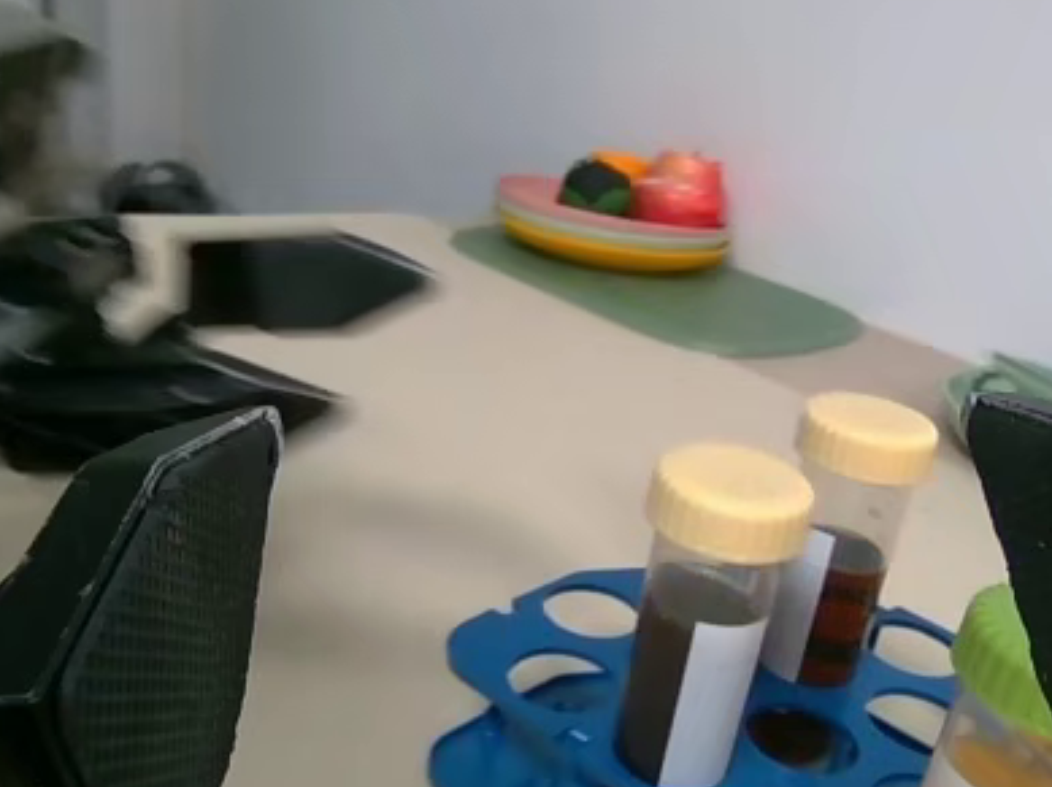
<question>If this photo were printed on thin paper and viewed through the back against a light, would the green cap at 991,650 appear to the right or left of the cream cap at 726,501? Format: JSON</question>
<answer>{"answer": "left"}</answer>
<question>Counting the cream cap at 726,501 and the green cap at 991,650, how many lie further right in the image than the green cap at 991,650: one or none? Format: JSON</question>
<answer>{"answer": "none"}</answer>
